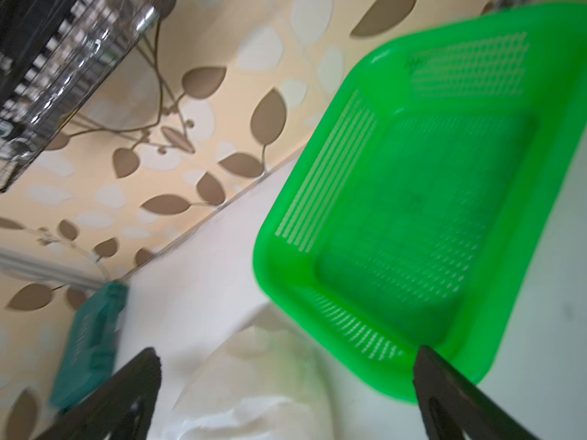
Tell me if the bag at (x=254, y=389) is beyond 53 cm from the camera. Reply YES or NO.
NO
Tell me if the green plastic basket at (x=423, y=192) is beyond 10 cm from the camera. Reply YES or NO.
YES
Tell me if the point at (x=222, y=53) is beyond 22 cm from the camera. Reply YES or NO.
YES
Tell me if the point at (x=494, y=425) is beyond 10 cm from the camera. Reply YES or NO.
NO
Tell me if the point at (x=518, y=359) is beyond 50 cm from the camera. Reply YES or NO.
NO
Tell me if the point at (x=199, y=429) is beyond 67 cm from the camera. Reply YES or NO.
NO
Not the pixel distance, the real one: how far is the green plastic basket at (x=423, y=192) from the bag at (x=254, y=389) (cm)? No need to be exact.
30 cm
